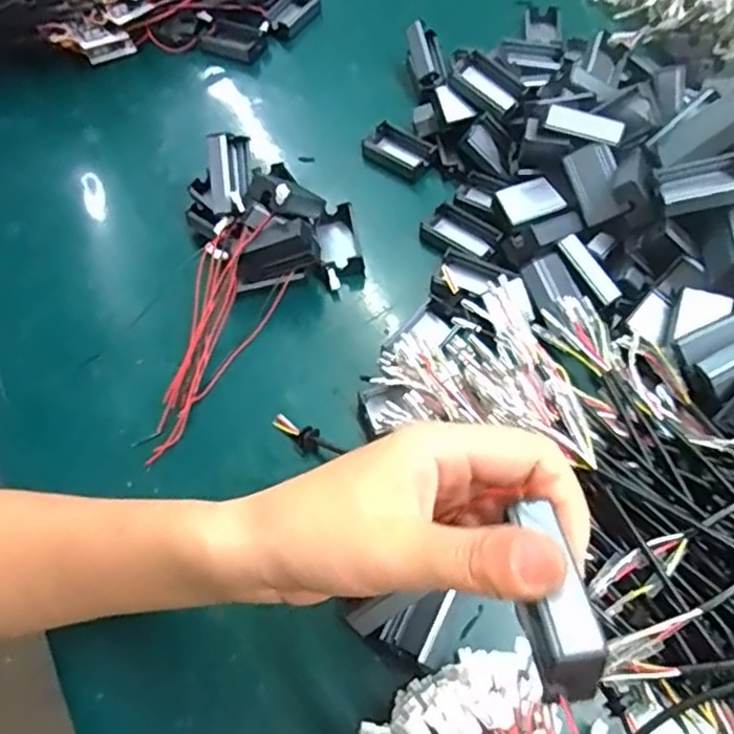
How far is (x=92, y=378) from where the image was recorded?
1.337ft

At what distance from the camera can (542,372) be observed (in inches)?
14.64

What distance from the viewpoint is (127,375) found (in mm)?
413

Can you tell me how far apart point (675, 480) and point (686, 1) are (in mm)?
421

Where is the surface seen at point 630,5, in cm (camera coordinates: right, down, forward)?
(22.9, -31.4, 57.6)

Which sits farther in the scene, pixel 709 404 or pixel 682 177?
pixel 682 177

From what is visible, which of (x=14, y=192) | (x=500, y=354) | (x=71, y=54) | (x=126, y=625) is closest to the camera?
(x=126, y=625)

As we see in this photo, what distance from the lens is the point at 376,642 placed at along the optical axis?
33.5 cm

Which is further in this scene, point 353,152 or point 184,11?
point 184,11

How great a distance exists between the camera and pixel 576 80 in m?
0.48

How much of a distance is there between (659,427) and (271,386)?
0.752ft

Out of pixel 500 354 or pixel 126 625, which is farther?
pixel 500 354

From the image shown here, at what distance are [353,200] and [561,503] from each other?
0.34 meters

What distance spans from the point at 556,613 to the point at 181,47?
57.6cm

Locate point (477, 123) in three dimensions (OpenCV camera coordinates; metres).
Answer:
(0.080, -0.177, 0.481)

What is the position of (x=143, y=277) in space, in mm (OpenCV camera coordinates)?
(-152, -61, 449)

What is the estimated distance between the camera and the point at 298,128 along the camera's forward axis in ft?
1.75

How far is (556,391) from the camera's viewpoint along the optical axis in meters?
0.37

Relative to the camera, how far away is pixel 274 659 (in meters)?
0.34

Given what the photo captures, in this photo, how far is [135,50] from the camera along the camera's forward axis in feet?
1.93

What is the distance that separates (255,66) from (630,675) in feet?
1.76

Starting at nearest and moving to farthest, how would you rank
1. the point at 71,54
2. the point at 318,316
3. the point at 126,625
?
the point at 126,625, the point at 318,316, the point at 71,54

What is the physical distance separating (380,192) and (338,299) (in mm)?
108
